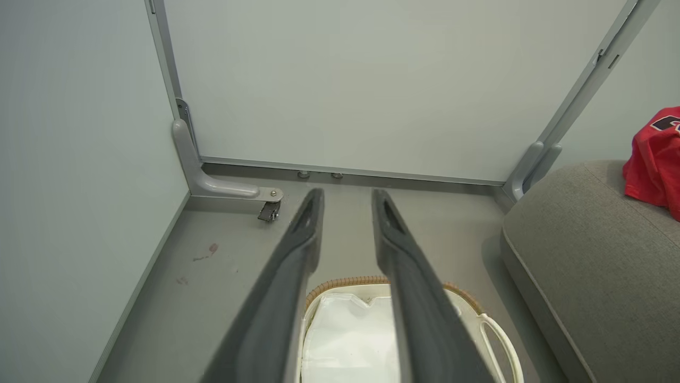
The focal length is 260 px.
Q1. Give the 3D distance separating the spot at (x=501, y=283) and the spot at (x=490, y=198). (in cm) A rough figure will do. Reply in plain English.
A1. About 34 centimeters, straight-line.

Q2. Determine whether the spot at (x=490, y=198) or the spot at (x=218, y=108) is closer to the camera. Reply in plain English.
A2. The nearer one is the spot at (x=218, y=108).

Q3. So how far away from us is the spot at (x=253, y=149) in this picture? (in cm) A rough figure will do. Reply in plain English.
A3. It's about 70 centimeters away.

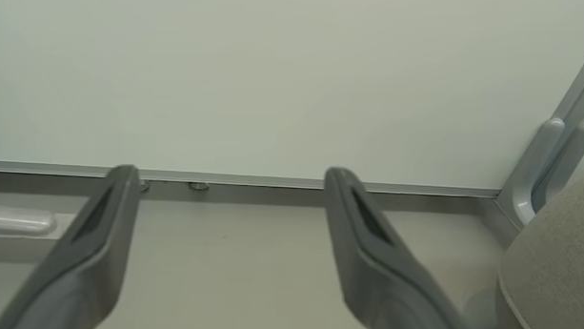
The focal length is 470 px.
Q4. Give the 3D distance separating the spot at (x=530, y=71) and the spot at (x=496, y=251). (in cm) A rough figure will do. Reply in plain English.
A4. About 32 centimeters, straight-line.

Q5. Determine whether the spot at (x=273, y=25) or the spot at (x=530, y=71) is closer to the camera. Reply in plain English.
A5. The nearer one is the spot at (x=273, y=25).

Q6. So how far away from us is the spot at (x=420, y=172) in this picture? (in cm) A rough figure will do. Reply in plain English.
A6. It's about 85 centimeters away.

